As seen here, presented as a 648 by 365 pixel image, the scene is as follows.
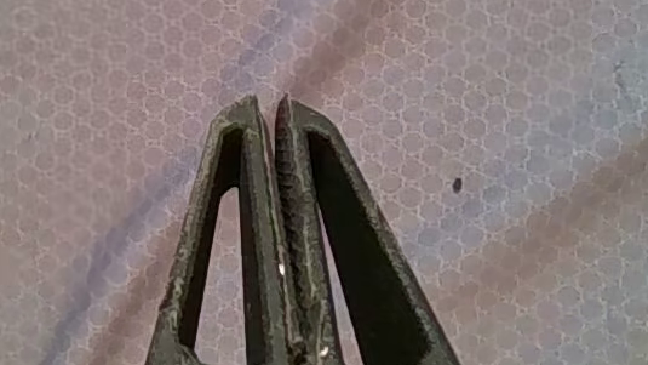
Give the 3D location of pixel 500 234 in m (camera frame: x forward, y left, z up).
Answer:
(0.267, -0.056, -0.016)

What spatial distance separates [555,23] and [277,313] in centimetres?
20.4

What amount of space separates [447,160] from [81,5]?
0.14 meters

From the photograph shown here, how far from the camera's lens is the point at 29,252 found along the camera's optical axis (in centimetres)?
26.7

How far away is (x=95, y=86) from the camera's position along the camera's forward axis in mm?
264

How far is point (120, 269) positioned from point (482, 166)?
0.13 m

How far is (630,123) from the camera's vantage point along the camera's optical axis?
0.872 feet

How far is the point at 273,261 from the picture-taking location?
0.10 metres

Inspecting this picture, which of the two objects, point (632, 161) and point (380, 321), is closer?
point (380, 321)

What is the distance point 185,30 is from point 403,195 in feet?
0.30

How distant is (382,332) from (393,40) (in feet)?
0.60

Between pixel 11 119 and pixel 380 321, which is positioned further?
pixel 11 119

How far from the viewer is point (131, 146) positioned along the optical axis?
266 millimetres

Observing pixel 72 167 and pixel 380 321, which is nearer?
pixel 380 321

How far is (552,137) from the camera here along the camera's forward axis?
0.27 m

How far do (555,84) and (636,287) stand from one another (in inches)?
2.74

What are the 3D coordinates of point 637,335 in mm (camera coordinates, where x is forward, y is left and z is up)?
(269, -98, -48)

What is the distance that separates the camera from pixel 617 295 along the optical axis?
268mm

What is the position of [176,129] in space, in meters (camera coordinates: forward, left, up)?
(0.265, 0.052, 0.019)

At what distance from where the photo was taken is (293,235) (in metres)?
0.10

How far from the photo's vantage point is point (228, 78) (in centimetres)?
26.5
